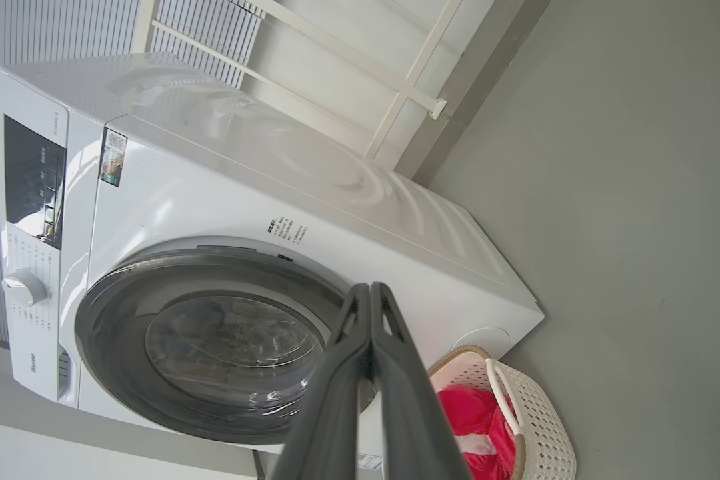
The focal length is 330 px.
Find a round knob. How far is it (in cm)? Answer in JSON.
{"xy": [23, 288], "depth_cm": 42.9}
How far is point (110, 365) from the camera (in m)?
0.492
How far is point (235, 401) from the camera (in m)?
0.643
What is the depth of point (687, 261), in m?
0.421
